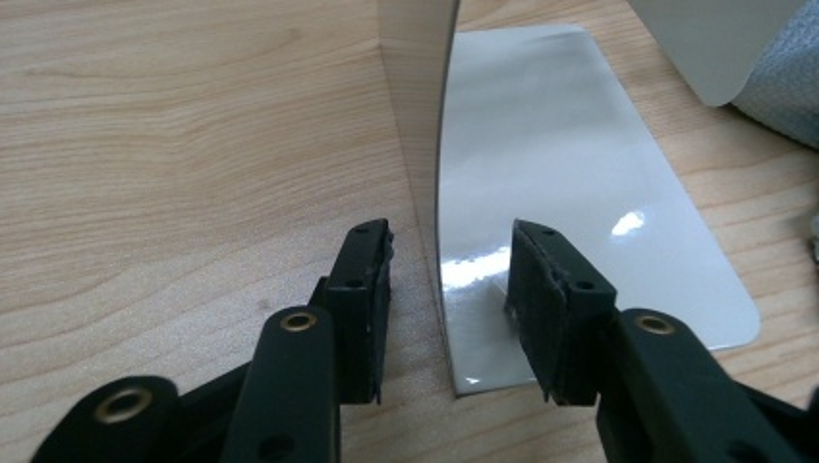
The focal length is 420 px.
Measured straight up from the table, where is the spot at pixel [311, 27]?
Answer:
0.0 cm
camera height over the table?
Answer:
10.4 cm
